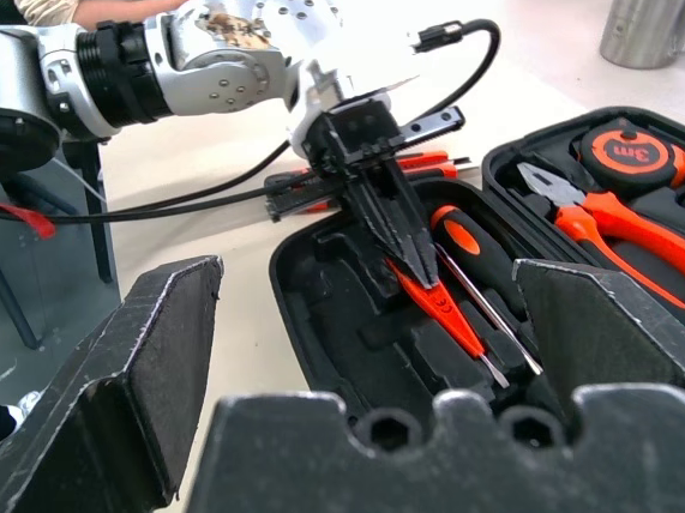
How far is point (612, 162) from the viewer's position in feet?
1.001

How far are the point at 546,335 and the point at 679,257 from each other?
213 millimetres

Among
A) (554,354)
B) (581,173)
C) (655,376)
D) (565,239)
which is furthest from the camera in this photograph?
(581,173)

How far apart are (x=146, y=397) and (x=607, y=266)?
251 mm

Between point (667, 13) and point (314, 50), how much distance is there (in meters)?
0.349

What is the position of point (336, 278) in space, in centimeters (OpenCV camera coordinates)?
(-0.3, 1.3, 28.8)

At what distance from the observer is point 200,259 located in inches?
3.62

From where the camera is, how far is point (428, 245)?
0.857ft

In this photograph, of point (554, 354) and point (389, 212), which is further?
point (389, 212)

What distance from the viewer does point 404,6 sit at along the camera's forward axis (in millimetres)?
603

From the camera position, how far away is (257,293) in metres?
0.302

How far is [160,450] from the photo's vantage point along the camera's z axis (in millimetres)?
66

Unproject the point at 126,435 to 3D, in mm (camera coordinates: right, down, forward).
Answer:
(-28, 23, 62)

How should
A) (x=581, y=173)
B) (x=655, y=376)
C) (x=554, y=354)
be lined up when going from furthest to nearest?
(x=581, y=173), (x=554, y=354), (x=655, y=376)

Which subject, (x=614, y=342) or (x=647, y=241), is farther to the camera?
(x=647, y=241)

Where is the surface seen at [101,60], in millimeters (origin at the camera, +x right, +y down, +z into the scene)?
(-137, -112, 270)

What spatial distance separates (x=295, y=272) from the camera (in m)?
0.286

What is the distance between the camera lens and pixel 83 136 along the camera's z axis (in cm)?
29.6

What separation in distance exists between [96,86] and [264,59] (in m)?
0.099

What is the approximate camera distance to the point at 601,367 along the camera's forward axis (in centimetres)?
7.3

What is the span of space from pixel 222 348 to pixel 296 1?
20.6 cm

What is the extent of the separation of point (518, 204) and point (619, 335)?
0.232 meters
